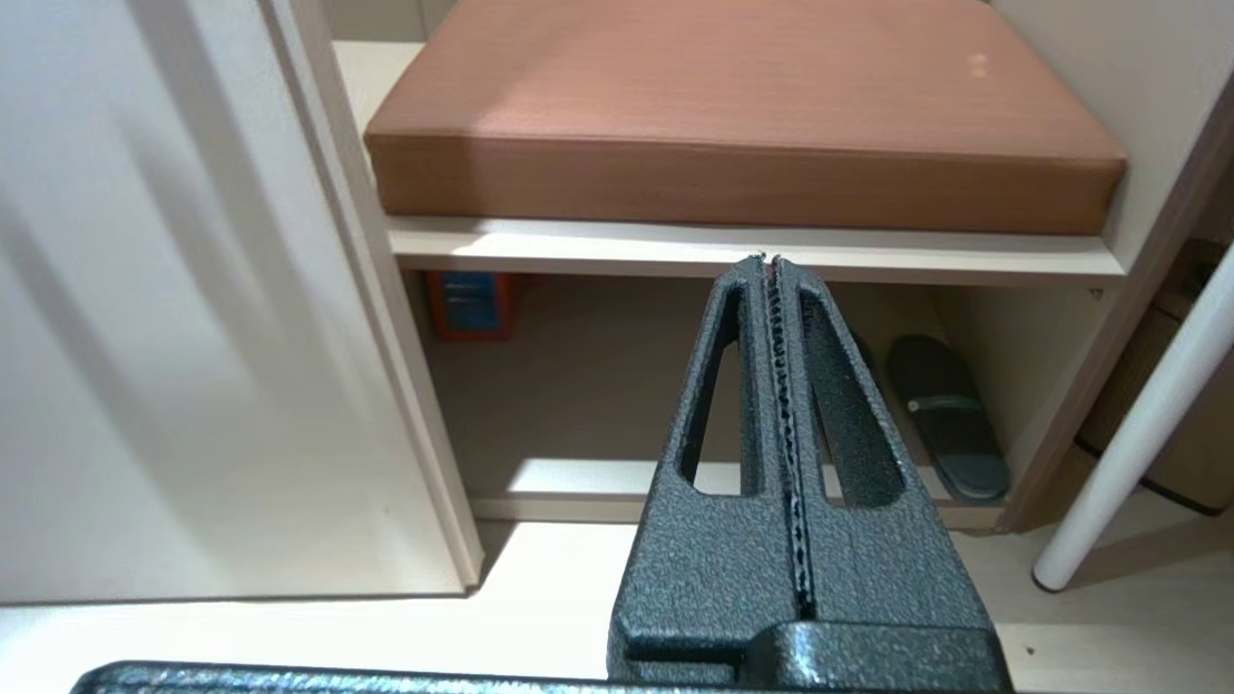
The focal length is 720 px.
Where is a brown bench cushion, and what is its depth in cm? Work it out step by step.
Position in the image: (601, 97)
Endpoints: (390, 94), (1089, 114)
Size in pixels = √((1089 − 390)² + (114 − 94)²) = 699 px
True size ≈ 64.4 cm
Distance = focal length × true size ÷ size in pixels = 720 × 64.4 ÷ 699 = 66.3 cm
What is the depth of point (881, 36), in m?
0.80
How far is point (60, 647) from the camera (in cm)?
76.9
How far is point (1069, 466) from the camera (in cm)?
94.1
